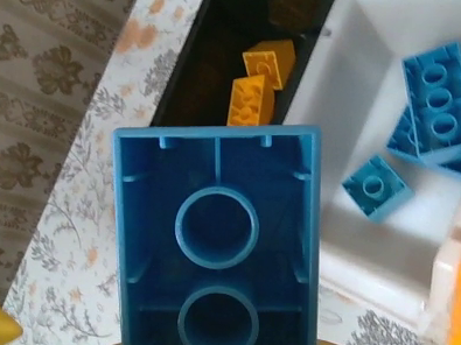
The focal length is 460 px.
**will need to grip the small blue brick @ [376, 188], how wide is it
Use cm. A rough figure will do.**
I'd estimate 3 centimeters.

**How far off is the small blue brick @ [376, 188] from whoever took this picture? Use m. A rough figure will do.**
Depth: 0.29 meters.

